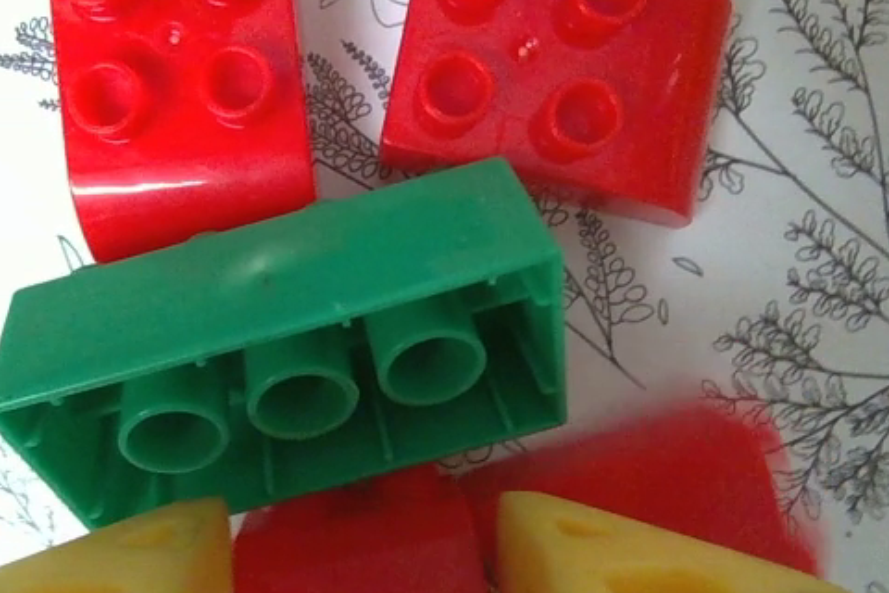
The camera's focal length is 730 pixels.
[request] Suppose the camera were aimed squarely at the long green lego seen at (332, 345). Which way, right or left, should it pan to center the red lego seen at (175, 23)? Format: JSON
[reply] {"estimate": "left"}
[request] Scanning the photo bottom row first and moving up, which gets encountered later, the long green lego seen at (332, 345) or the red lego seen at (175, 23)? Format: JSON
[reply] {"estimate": "the red lego"}
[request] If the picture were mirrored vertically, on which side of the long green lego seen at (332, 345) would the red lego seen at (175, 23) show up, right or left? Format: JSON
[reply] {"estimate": "left"}
